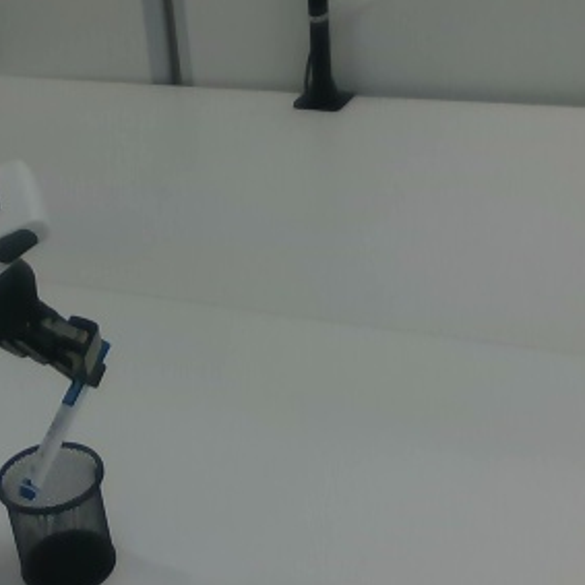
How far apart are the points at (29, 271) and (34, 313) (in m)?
0.030
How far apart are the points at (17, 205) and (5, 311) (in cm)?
8.6
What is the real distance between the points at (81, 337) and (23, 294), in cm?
5.4
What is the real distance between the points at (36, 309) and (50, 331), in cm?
2.1
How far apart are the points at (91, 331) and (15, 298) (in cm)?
6.5
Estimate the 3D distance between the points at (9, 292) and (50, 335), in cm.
5.4
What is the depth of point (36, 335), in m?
0.921
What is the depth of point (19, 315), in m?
0.893
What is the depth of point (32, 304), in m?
0.899
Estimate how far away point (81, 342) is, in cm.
91.0
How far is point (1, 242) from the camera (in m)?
0.829
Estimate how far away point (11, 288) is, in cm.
88.1
